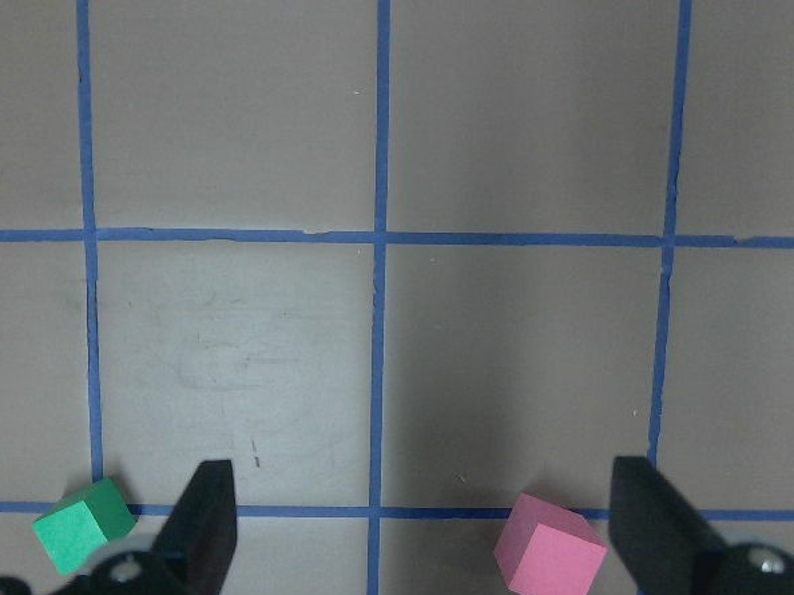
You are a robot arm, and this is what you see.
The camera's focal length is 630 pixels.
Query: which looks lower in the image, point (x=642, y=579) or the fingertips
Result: In the image, point (x=642, y=579) appears lower than the fingertips.
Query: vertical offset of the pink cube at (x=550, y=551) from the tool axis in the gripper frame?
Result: Just 20.3 centimetres down.
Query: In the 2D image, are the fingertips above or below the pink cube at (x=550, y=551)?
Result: In the 2D image, the fingertips are above the pink cube at (x=550, y=551).
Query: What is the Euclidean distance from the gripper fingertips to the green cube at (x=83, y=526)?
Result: Something like 42.2 centimetres.
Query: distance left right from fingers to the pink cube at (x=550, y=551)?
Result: Estimate: 11.5 centimetres right.
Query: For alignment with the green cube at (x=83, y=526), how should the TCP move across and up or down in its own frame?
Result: Move 24.6 centimetres left and 18.6 centimetres down.
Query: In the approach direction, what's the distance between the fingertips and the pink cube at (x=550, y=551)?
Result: 28.8 centimetres.
